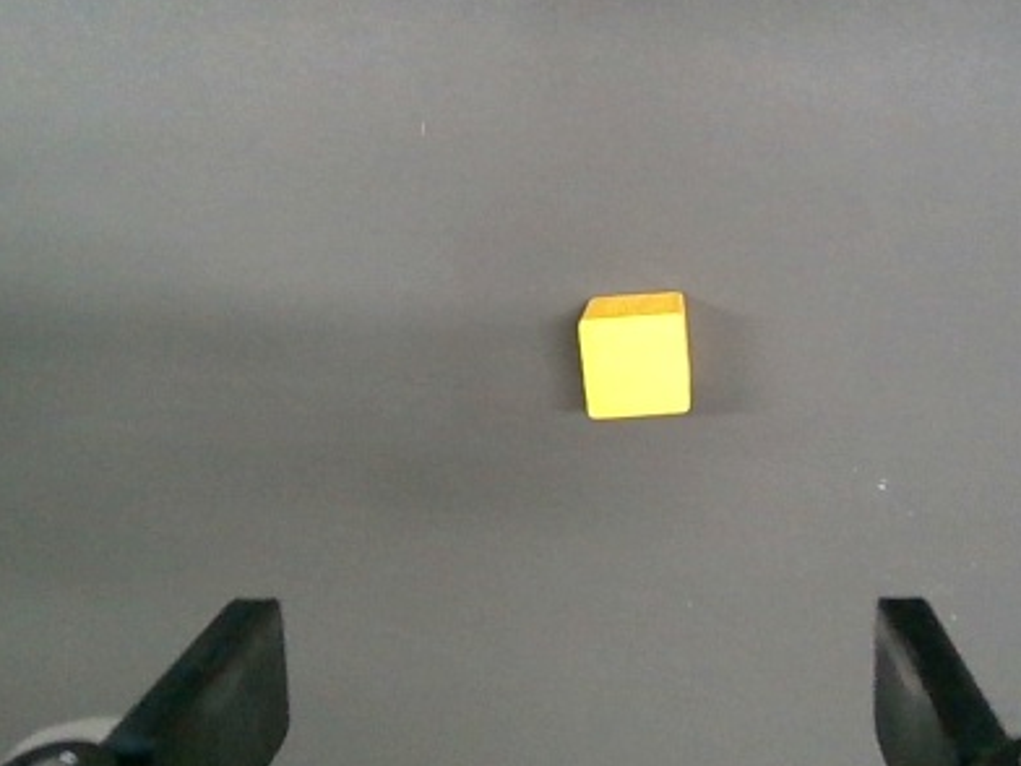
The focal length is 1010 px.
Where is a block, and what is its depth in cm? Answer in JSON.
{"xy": [634, 337], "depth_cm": 48.8}
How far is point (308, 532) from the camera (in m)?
0.574
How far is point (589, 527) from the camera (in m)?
0.563
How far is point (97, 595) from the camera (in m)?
0.589
